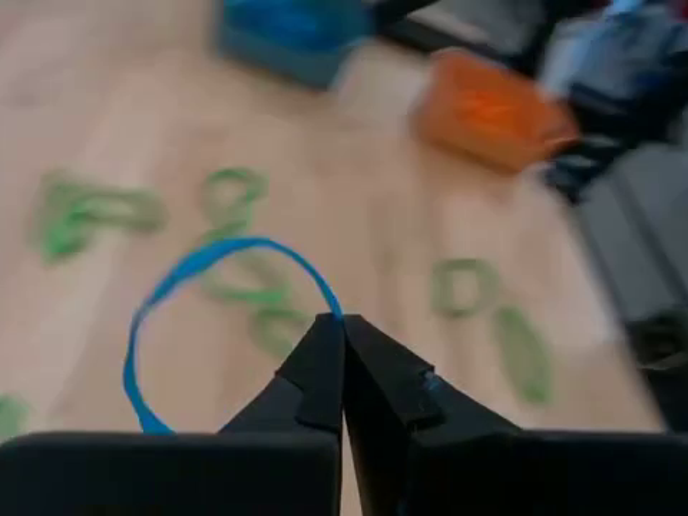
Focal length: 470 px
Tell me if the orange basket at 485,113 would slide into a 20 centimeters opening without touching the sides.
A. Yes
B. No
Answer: A
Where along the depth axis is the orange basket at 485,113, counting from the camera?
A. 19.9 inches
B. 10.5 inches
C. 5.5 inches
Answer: A
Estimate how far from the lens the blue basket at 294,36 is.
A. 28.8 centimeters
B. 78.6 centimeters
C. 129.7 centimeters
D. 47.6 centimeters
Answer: D
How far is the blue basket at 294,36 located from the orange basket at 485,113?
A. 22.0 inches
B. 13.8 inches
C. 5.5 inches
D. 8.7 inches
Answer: D
